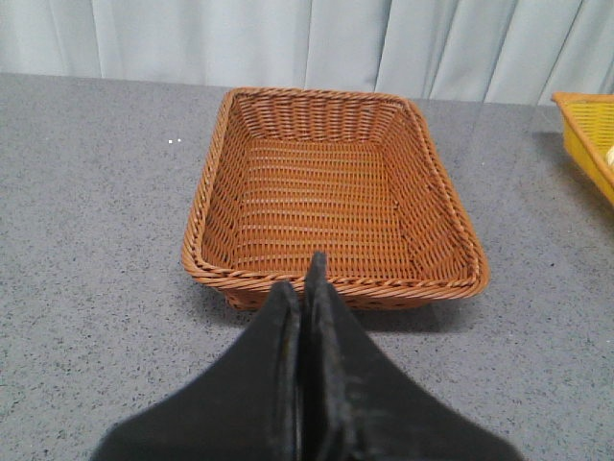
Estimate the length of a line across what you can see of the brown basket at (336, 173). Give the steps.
True size ~ 24.4 cm
Edge pixels: (195, 198), (458, 198)
Size in pixels = 458 - 195 = 263 px
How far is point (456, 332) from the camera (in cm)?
40.6
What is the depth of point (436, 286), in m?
0.36
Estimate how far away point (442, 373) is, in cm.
37.4
